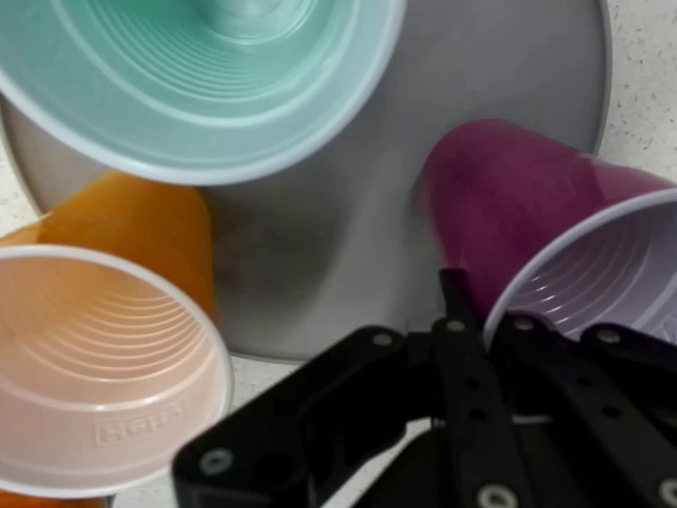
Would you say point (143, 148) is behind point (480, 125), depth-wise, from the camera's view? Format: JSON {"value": false}
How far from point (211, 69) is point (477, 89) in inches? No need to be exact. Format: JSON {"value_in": 5}
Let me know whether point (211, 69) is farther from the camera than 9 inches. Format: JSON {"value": false}
